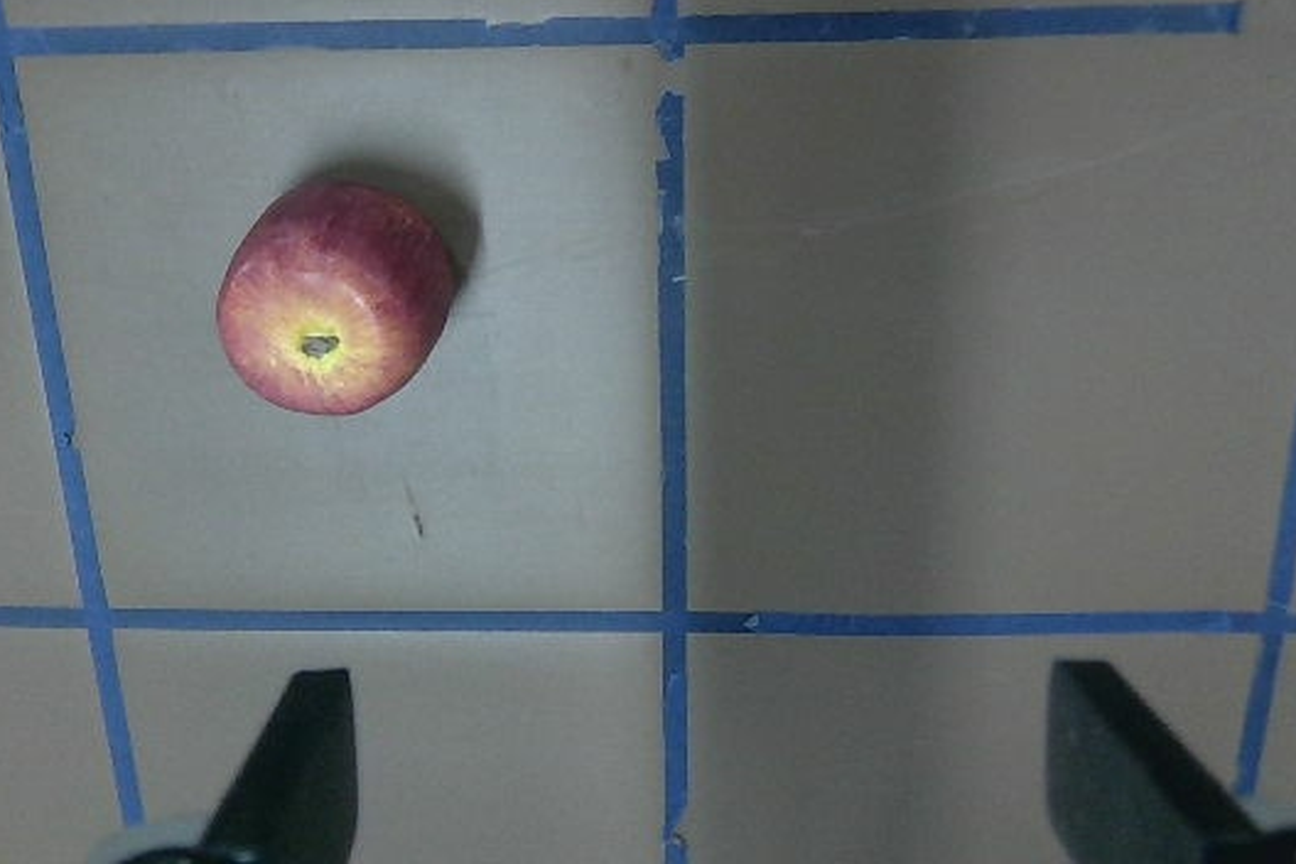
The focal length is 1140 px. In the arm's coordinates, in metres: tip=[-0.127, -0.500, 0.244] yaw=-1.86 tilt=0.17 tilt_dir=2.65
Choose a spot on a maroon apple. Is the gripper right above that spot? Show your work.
Maroon apple: pixel (339, 285)
Spot straight below the gripper: (667, 233)
Gap right in the picture ≈ -0.103 m
Gap up in the picture ≈ 0.001 m
Picture right, in the arm's axes = (cos(yaw), sin(yaw)) = (cos(-1.86), sin(-1.86)) = (-0.285, -0.958)
Picture up, in the arm's axes = (-sin(yaw), cos(yaw)) = (0.958, -0.285)
Move = gap right × picture right + gap up × picture up = -0.103 × (-0.285, -0.958) + 0.001 × (0.958, -0.285) = (0.030, 0.098) m
Goal = tip + move = (-0.127, -0.500) + (0.030, 0.098) = (-0.097, -0.402) m
Length of the move = √(0.030² + 0.098²) = 0.102 m
Lined up (within 0.02 m)? 0.102 ≥ 0.02, so no
